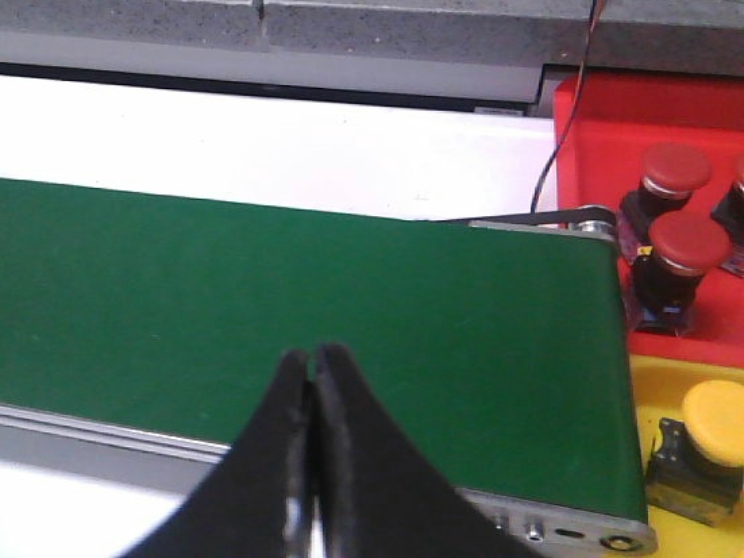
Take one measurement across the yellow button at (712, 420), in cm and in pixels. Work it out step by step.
Physical size ≈ 3.4 cm
Endpoints: (712, 380), (712, 460)
Size in the image = 460 − 380 = 80 px
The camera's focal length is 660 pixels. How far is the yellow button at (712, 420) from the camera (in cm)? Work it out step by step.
Distance from the camera = focal length × physical size ÷ size in the image = 660 × 3.4 ÷ 80 = 28.1 cm
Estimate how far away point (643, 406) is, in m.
0.364
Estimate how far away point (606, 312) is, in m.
0.330
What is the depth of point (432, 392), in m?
0.308
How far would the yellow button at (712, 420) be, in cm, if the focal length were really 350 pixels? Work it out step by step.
Distance from the camera = focal length × physical size ÷ size in the image = 350 × 3.4 ÷ 80 = 14.9 cm
